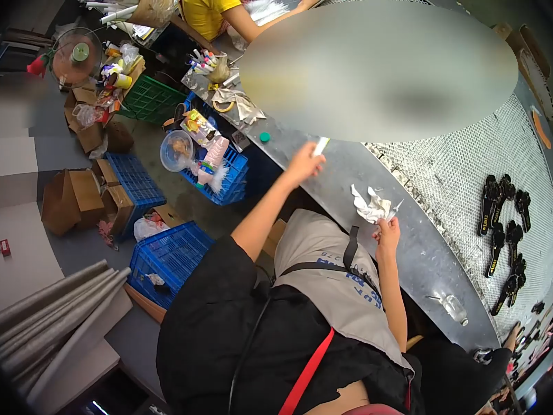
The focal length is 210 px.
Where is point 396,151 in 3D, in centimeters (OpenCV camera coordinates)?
(40.7, -18.7, 61.8)

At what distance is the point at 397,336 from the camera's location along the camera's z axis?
14.04 inches

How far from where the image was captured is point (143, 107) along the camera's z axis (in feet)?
4.06

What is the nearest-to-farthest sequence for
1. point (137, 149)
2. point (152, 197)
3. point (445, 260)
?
point (445, 260), point (152, 197), point (137, 149)

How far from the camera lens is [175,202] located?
5.963 ft

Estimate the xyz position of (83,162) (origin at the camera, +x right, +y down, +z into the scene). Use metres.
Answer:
(-1.786, -0.389, 1.317)

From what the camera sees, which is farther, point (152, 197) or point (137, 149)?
point (137, 149)

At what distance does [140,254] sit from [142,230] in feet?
1.49

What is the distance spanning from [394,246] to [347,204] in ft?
0.70

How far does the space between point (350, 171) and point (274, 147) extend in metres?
0.26

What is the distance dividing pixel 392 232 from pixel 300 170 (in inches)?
12.14

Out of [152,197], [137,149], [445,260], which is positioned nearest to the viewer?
[445,260]

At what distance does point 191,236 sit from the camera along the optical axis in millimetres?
1544

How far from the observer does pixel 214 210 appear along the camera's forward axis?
1692 mm

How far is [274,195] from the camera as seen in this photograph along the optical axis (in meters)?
0.49

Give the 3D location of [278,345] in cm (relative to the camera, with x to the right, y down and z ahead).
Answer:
(0.1, 13.4, 17.5)

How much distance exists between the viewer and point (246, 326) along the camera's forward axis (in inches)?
7.82

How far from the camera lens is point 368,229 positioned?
0.73m

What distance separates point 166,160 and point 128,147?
1.53 m

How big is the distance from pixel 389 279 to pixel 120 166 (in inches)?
80.44

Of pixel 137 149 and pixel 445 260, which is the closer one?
pixel 445 260

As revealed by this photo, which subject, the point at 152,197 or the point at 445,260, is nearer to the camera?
the point at 445,260

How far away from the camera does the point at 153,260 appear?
107.7cm
